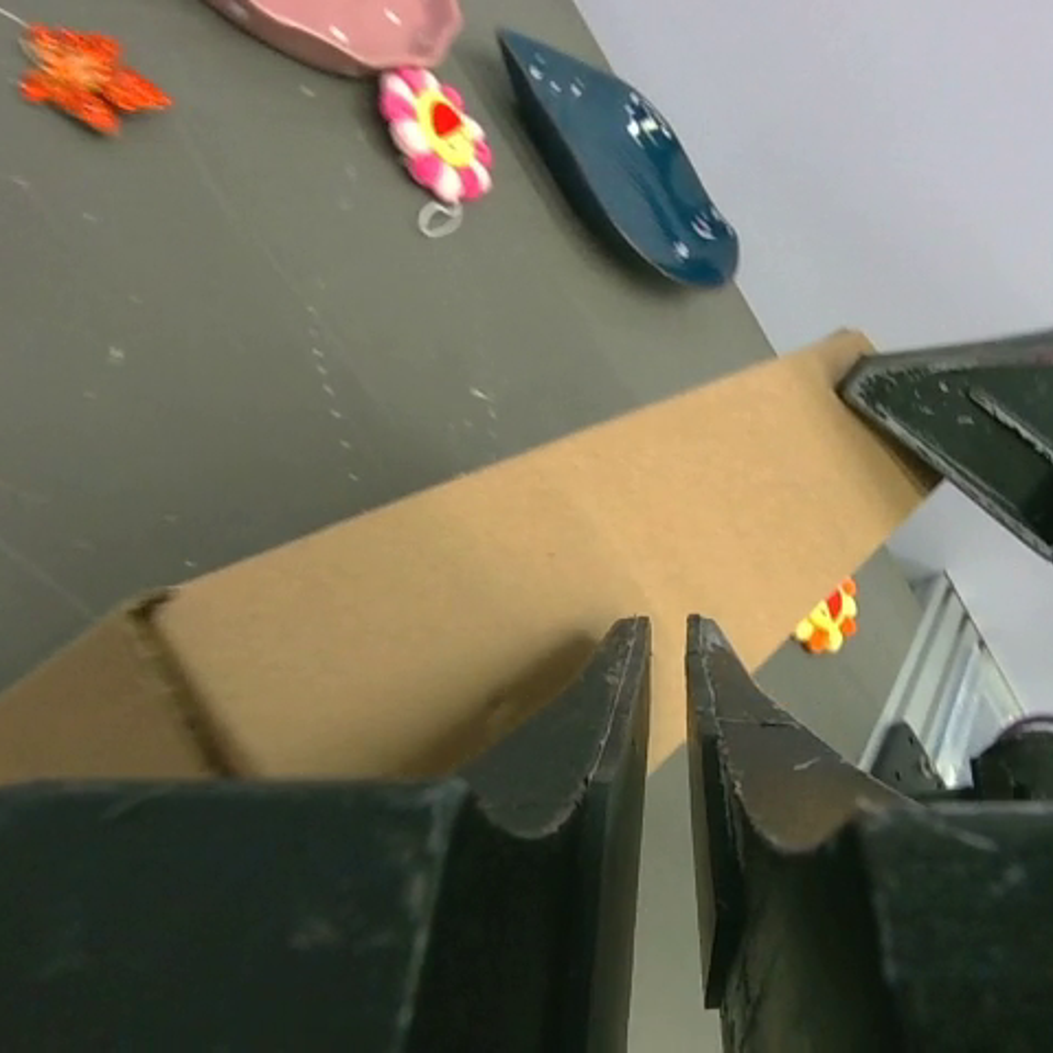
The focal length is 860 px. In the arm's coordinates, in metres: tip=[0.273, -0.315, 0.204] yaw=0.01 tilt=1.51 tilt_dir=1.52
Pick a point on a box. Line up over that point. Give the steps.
Box: at (378, 646)
Going straight down, the gripper lands at: (217, 838)
Error right in the picture ≈ -0.045 m (measured in the arm's xy plane; from this camera angle, the point appears right of the landing spot)
Error up in the picture ≈ -0.015 m (measured in the arm's xy plane; from this camera angle, the point appears above the landing spot)
Picture right, in the arm's axes = (cos(yaw), sin(yaw)) = (cos(0.01), sin(0.01)) = (1.000, 0.010)
Picture up, in the arm's axes = (-sin(yaw), cos(yaw)) = (-0.010, 1.000)
Move = error right * picture right + error up * picture up = -0.045 * (1.000, 0.010) + (-0.015) * (-0.010, 1.000) = (-0.045, -0.015) m
Target = tip + move = (0.273, -0.315) + (-0.045, -0.015) = (0.228, -0.330) m
Length of the move = sqrt((-0.045)^2 + (-0.015)^2) = 0.047 m
Lined up before the move (within 0.02 m)? 0.047 >= 0.02, so no
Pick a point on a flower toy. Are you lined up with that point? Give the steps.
Flower toy: at (823, 635)
Going straight down, the gripper lands at: (217, 838)
Error right in the picture ≈ 0.329 m
Error up in the picture ≈ 0.192 m
Picture right, in the arm's axes = (cos(yaw), sin(yaw)) = (cos(0.01), sin(0.01)) = (1.000, 0.010)
Picture up, in the arm's axes = (-sin(yaw), cos(yaw)) = (-0.010, 1.000)
Move = error right * picture right + error up * picture up = 0.329 * (1.000, 0.010) + 0.192 * (-0.010, 1.000) = (0.327, 0.195) m
Target = tip + move = (0.273, -0.315) + (0.327, 0.195) = (0.600, -0.120) m
Length of the move = sqrt(0.327^2 + 0.195^2) = 0.381 m
Lined up (within 0.02 m)? 0.381 >= 0.02, so no
